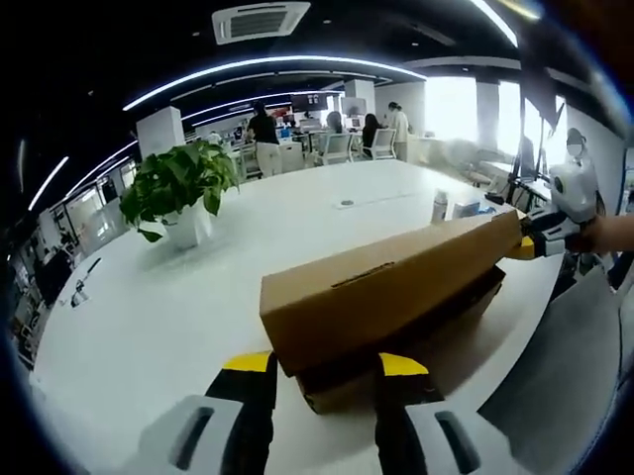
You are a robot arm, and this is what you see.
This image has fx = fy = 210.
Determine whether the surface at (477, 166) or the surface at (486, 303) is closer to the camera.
The surface at (486, 303).
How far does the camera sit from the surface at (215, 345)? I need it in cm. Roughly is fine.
27 cm.
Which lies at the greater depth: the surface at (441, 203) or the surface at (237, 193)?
The surface at (237, 193).
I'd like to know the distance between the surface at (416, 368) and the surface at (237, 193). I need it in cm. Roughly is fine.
98 cm.
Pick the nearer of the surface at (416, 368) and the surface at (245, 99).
The surface at (416, 368).
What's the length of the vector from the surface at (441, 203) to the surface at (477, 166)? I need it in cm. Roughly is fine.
290 cm.
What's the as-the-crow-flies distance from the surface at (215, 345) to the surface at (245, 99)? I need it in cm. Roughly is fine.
671 cm.
